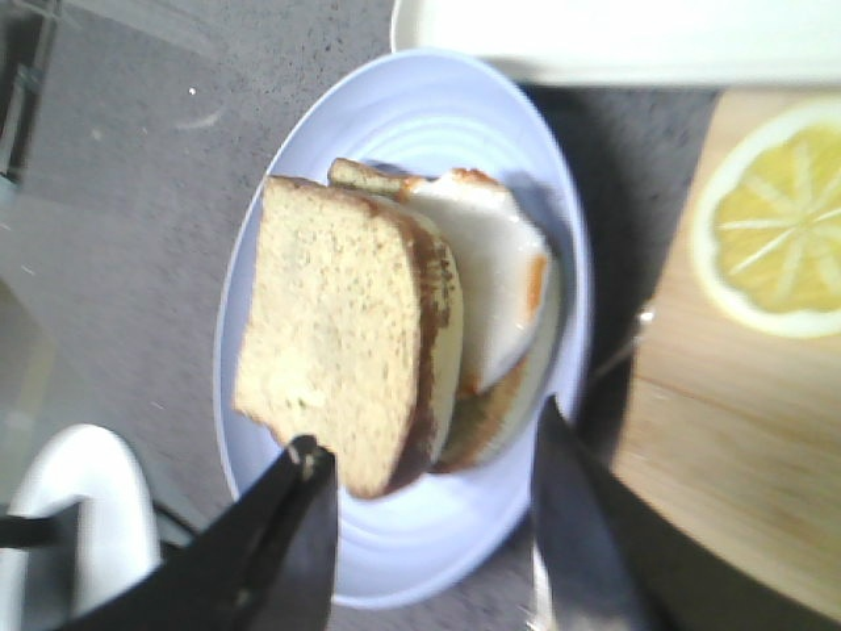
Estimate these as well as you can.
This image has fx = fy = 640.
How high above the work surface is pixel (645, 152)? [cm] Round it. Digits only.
0
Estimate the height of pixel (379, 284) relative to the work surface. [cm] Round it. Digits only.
5
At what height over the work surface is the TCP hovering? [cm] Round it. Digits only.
9
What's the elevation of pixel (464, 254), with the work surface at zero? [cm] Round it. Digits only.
2
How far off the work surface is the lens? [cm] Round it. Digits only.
18
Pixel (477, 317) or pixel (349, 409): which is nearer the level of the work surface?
pixel (477, 317)
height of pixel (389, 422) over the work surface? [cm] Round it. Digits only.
4
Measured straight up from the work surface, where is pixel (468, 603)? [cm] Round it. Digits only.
0
